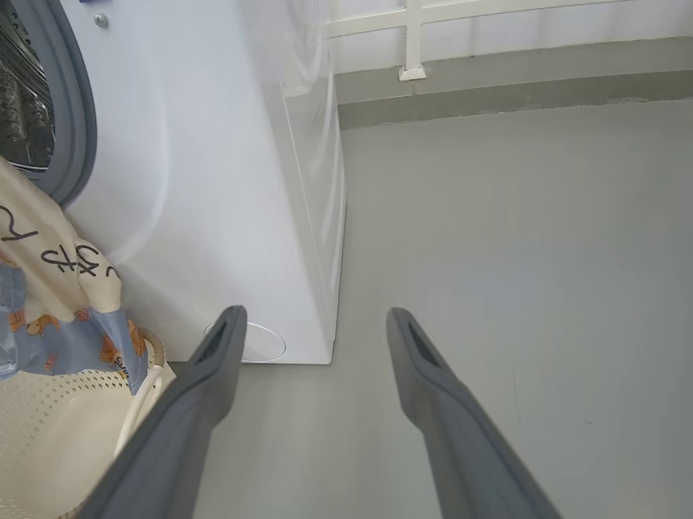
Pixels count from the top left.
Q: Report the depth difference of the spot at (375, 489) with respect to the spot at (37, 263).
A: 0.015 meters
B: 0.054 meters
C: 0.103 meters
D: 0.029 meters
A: C
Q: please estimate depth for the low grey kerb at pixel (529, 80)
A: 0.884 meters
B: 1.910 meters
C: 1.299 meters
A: A
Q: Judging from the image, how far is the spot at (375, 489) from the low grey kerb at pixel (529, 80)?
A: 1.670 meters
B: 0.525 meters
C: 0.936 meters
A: C
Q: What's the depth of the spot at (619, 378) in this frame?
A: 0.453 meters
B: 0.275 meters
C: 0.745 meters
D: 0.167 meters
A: A
